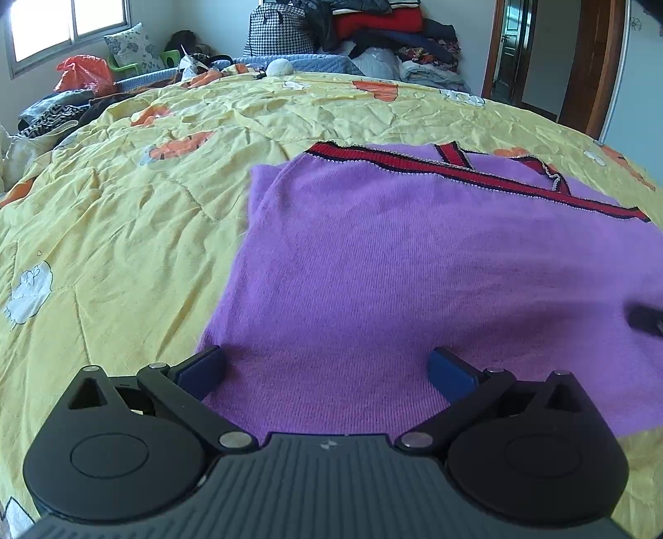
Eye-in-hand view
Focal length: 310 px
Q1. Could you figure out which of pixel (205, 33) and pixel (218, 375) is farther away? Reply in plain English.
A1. Farther: pixel (205, 33)

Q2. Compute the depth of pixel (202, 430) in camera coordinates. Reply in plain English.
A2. Somewhere near 2.4 inches.

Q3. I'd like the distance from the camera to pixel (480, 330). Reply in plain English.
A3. About 5.9 inches from the camera.

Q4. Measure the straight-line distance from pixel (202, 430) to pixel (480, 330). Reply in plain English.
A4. I get 5.6 inches.

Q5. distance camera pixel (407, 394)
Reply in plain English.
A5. The depth is 5.3 inches.

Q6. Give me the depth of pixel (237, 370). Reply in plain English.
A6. About 5.6 inches from the camera.

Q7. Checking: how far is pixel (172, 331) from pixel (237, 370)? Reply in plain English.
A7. Somewhere around 2.0 inches.

